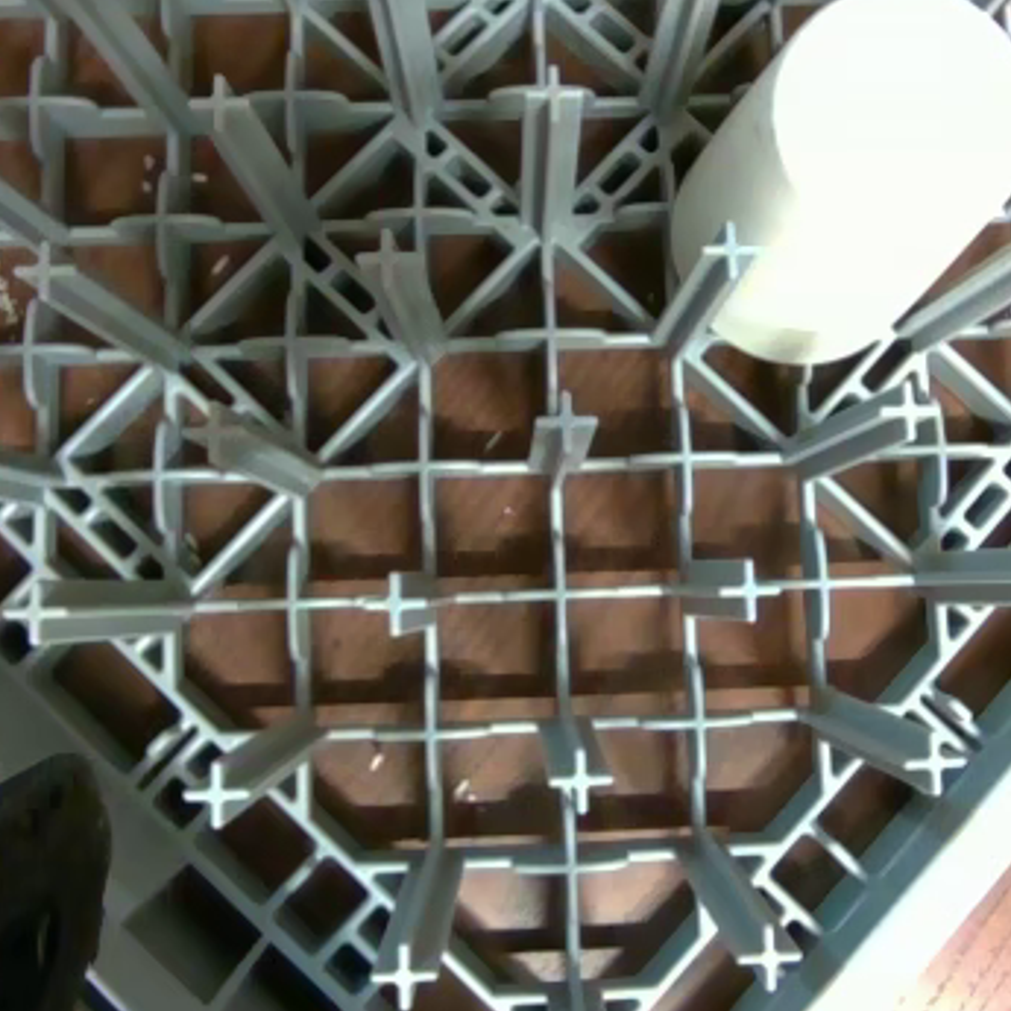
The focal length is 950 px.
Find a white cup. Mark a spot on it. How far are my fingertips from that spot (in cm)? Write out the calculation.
Where the fingertips would meet: pixel (554, 837), depth: about 9.5 cm
White cup: pixel (860, 171), depth: about 19.5 cm
Forward = object depth - fingertip depth = 19.5 - 9.5 = 10.0 cm
Right of the fingertips: about 6.3 cm
Down from the fingertips: about -10.0 cm
Straight-line distance = sqrt(forward^2 + right^2 + down^2) = sqrt(10.0^2 + 6.3^2 + (-10.0)^2) = 15.5 cm
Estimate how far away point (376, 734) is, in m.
0.268
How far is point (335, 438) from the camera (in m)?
0.278
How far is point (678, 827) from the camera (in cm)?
28.7
